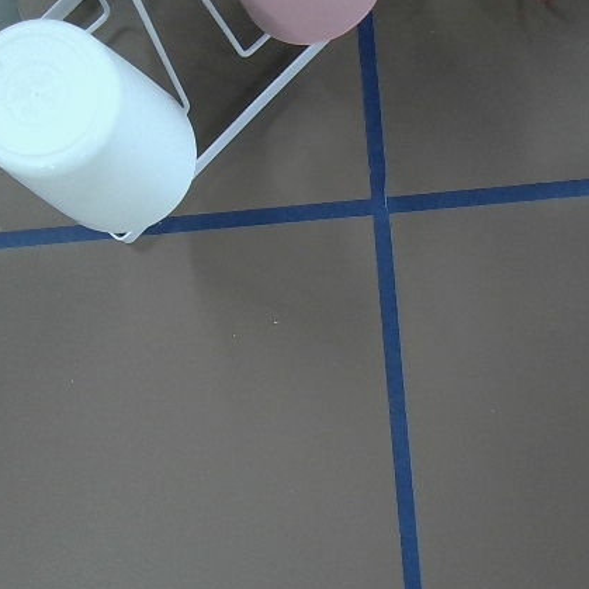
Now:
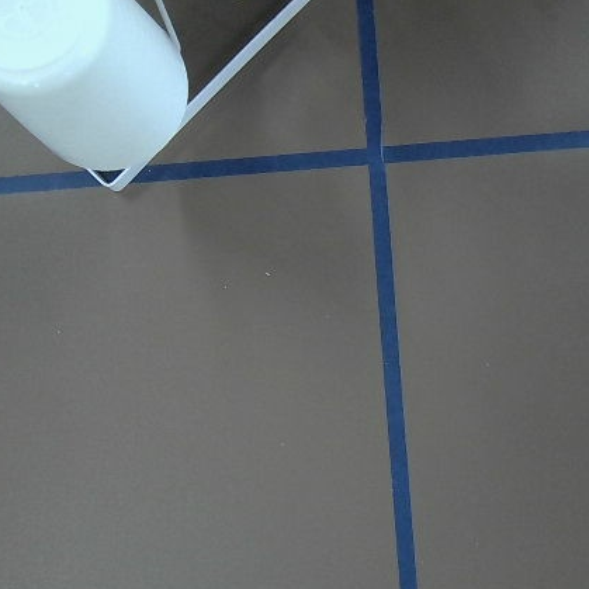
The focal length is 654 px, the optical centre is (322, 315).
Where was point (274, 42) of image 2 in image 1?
[280, 97]
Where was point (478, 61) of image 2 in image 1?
[479, 112]
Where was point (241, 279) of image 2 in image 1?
[249, 327]
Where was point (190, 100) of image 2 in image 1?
[199, 155]
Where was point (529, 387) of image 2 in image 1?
[534, 432]
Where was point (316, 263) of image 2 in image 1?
[323, 311]
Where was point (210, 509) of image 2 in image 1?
[220, 554]
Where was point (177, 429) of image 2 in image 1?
[188, 475]
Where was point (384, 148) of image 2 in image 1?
[388, 198]
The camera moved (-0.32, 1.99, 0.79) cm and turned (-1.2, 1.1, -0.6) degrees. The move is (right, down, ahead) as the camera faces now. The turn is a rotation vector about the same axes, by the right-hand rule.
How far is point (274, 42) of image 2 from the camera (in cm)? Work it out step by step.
Same point in image 1: (280, 97)
Lens distortion: small
With the camera's turn undone = (280, 97) rotated by (1.2, -1.1, 0.6) degrees = (269, 81)
Disparity in y = 81 - 42 = 39 px
Pixels from centre = 81 - 315 = -234 px
Depth = (focal length × move down - pixels from centre × move ahead) / disparity = (654 × 1.99 - (-234) × 0.79) / 39 = (1301.46 - (-184.86)) / 39 = 1486.32 / 39 = 38.1 cm
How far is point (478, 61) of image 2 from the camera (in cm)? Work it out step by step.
Same point in image 1: (479, 112)
Lens distortion: small
With the camera's turn undone = (479, 112) rotated by (1.2, -1.1, 0.6) degrees = (469, 99)
Disparity in y = 99 - 61 = 38 px
Pixels from centre = 99 - 315 = -216 px
Depth = (focal length × move down - pixels from centre × move ahead) / disparity = (654 × 1.99 - (-216) × 0.79) / 38 = (1301.46 - (-170.64)) / 38 = 1472.1 / 38 = 38.7 cm
